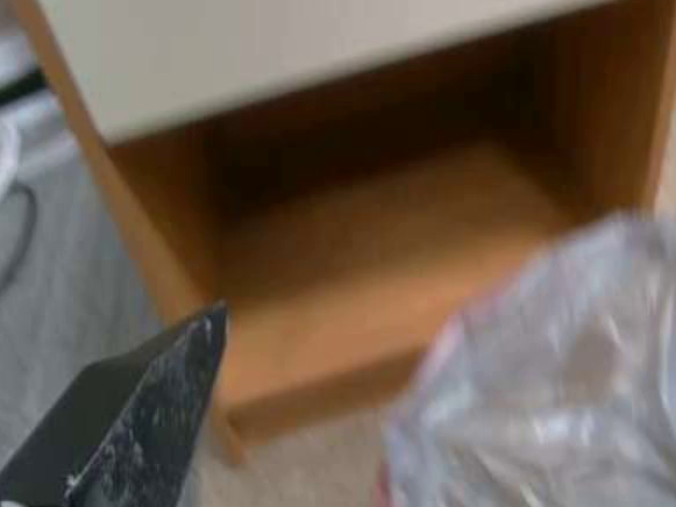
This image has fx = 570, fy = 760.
Which is the closer of the two, the spot at (128,149) or the spot at (6,319)?
(A) the spot at (6,319) (B) the spot at (128,149)
B
From the camera, how far is the spot at (307,188)?
(A) 90 in (B) 25 in (C) 48 in (D) 13 in
B
Say the depth of the spot at (70,71).
(A) 3 in (B) 13 in (C) 6 in (D) 1 in
B
Give the range difference of the spot at (419,138) relative to the spot at (600,83).
(A) 5 in (B) 7 in (C) 9 in
B
Tell me if the spot at (639,54) is nearer to the camera than 20 in.
(A) Yes (B) No
A
how far is it the spot at (128,149) to the spot at (600,83)
(A) 9 in (B) 15 in
B
